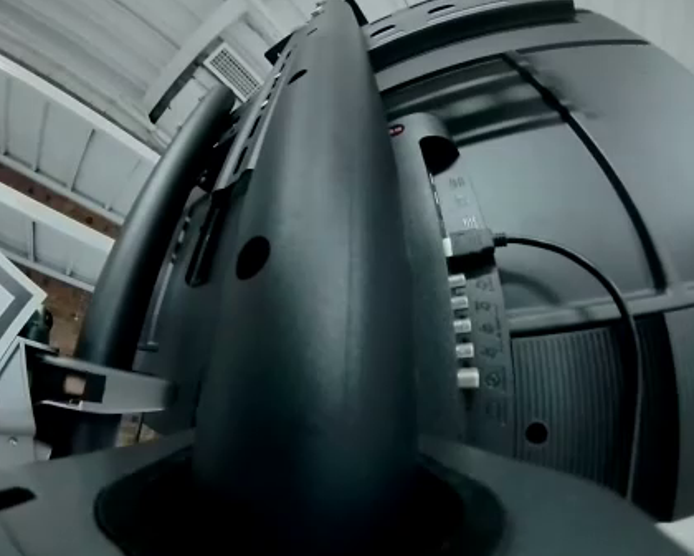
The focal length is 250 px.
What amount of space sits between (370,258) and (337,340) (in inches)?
1.31

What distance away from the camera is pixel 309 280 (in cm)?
8.4

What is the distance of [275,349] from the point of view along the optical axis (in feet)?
0.244

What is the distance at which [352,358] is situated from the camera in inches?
3.04

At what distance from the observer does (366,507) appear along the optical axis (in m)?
0.061

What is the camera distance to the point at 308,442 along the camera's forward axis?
0.063m

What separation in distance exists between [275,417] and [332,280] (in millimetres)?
48

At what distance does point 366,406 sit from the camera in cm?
7.3

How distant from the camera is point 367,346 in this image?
8.1 centimetres

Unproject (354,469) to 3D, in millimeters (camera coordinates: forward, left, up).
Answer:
(63, -5, -57)

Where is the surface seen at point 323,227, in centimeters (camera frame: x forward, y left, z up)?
(9.2, 0.8, 1.9)

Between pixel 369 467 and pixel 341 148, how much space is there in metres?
0.124

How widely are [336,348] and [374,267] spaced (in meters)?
0.034

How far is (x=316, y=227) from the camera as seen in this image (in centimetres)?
9.1

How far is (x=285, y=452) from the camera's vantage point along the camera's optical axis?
6.2 centimetres

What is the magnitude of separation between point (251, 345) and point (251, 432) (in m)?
0.029

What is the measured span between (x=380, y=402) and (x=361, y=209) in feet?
0.235

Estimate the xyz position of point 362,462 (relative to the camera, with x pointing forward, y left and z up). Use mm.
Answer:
(65, -7, -56)
